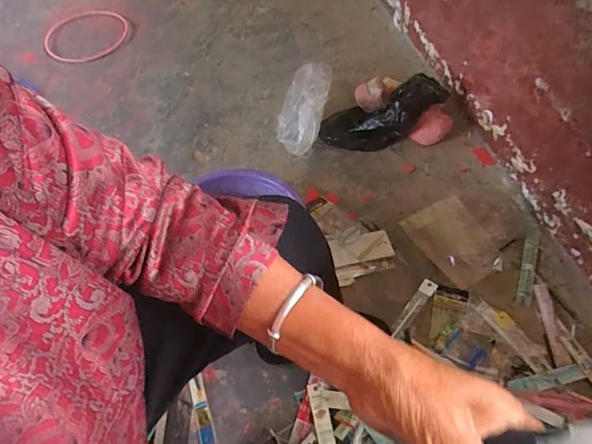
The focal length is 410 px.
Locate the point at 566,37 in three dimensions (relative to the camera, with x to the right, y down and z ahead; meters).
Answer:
(0.529, -0.360, 0.807)

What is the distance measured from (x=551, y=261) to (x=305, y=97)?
64.5 cm

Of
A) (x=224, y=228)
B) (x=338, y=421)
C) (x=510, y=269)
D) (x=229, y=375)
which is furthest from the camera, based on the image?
(x=510, y=269)

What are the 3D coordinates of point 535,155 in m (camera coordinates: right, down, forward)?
(0.514, -0.143, 0.886)

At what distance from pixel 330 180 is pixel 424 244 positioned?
25.6 centimetres

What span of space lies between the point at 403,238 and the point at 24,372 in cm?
75.6

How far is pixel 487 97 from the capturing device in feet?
3.259

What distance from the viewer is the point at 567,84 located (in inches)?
30.68

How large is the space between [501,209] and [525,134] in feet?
0.560

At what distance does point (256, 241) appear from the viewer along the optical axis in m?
0.284

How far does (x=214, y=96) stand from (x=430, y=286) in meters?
0.712

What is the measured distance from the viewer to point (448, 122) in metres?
0.978

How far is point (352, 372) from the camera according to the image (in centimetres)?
24.3

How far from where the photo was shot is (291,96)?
3.292ft

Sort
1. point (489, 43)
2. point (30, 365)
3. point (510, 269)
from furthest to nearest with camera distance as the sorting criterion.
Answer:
point (489, 43) → point (510, 269) → point (30, 365)

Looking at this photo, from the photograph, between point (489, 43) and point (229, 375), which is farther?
point (489, 43)

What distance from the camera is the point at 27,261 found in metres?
0.193

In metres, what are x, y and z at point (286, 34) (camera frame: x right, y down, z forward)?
(-0.027, -0.552, 1.217)

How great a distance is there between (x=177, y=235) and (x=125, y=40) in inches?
45.49

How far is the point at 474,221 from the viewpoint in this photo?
0.883 m

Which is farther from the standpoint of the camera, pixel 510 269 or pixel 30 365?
pixel 510 269

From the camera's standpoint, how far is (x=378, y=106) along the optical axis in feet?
3.348

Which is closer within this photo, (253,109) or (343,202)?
(343,202)
